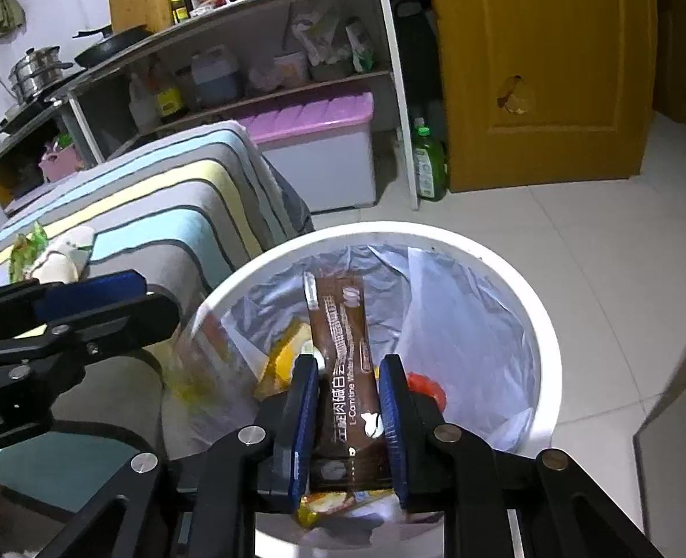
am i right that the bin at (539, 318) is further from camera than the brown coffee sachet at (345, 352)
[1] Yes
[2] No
1
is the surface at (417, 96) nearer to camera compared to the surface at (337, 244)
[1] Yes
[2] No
2
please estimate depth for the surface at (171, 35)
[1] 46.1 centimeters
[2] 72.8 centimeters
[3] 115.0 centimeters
2
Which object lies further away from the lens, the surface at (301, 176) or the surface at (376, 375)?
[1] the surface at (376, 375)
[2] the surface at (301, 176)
2
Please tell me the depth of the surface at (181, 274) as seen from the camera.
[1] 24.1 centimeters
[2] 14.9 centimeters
1
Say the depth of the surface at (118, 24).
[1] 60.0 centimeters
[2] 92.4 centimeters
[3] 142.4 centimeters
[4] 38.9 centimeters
2
